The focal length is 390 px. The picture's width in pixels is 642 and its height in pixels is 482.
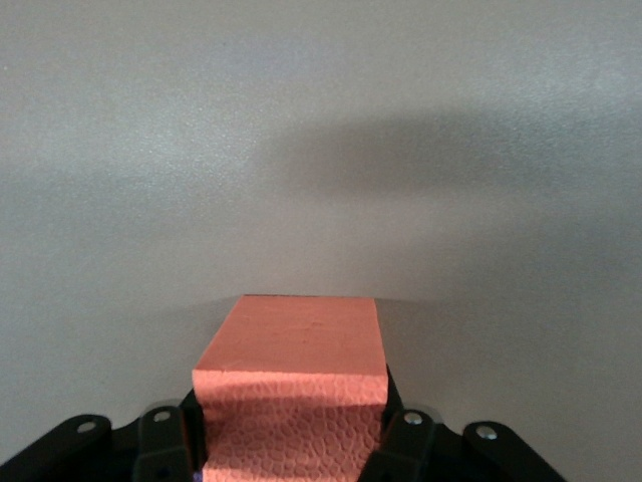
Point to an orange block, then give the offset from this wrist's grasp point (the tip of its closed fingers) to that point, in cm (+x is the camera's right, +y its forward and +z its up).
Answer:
(295, 350), offset (0.1, -3.2, 2.6)

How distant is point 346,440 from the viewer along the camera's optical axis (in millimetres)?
125

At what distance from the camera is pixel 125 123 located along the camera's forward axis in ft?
0.53

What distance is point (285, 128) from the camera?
0.16 metres

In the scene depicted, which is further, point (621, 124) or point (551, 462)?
point (551, 462)

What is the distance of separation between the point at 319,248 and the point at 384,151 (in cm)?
5.0

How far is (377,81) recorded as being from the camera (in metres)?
0.15

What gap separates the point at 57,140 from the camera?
0.16 meters

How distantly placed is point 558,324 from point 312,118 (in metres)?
0.14

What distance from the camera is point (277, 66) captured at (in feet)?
0.51

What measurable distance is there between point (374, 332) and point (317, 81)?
101 mm

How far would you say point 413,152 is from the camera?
0.526 feet

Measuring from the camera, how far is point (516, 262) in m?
0.17

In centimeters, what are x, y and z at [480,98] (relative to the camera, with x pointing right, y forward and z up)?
(6.3, 15.4, 5.8)

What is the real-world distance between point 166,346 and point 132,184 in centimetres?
7.7

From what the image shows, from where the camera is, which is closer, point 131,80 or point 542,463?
point 542,463

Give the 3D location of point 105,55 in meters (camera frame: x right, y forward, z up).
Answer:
(-0.088, 0.155, 0.076)

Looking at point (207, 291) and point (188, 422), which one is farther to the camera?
point (207, 291)
